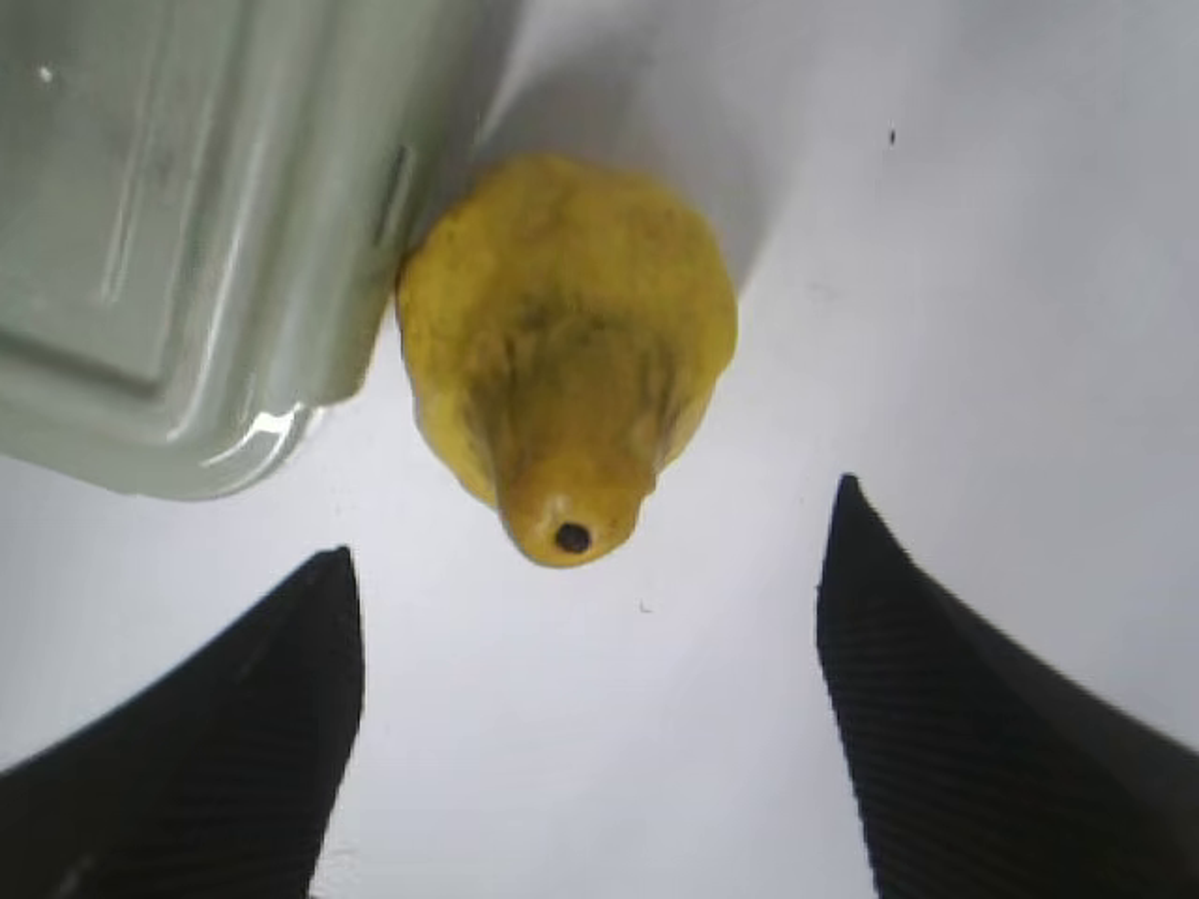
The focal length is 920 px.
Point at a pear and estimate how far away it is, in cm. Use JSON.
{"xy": [564, 358], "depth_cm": 15.5}
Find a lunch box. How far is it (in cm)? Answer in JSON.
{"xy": [190, 225], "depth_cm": 15.8}
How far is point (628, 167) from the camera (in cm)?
20.8
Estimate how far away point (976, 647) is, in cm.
8.9
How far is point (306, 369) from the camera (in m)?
0.171
